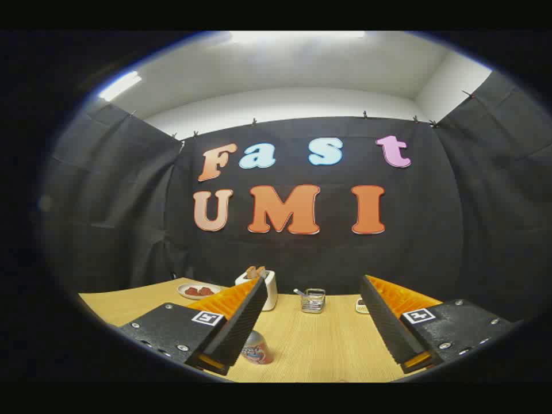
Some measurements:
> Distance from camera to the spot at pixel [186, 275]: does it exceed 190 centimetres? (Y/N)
N.
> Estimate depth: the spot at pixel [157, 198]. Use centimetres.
About 116.2 centimetres from the camera.
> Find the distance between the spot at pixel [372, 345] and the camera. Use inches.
12.9 inches, roughly.
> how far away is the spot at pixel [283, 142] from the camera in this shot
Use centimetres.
111.1 centimetres, roughly.
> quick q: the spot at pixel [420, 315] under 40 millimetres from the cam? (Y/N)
N.
